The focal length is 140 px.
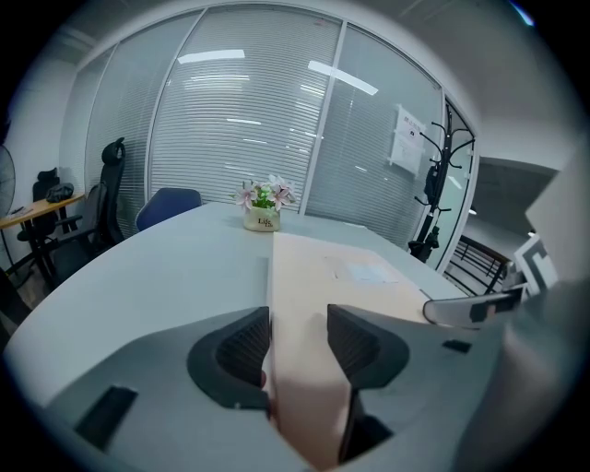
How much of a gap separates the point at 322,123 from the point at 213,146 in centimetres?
63.0

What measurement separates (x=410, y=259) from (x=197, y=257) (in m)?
0.705

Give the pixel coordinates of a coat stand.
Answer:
(433, 184)

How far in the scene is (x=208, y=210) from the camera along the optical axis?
544 mm

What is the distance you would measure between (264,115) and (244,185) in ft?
1.811

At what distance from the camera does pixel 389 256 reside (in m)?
0.458

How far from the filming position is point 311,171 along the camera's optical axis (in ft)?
2.466

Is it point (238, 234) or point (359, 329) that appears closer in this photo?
point (359, 329)

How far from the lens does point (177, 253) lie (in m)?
0.230

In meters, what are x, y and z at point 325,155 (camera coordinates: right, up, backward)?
(0.176, 0.477, -0.742)

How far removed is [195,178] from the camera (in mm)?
681

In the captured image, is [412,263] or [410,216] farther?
[410,216]

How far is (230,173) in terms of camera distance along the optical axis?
70.8 centimetres

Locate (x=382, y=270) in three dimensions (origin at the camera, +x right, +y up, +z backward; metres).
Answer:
(0.118, -0.048, -0.170)

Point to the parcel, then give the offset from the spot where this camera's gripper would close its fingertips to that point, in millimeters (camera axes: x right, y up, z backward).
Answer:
(341, 277), offset (42, 8, -34)

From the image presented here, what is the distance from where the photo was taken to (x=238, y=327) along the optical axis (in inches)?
2.46

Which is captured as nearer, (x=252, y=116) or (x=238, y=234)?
(x=238, y=234)

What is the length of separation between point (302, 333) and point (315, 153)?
2.731ft

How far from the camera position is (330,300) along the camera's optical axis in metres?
0.120
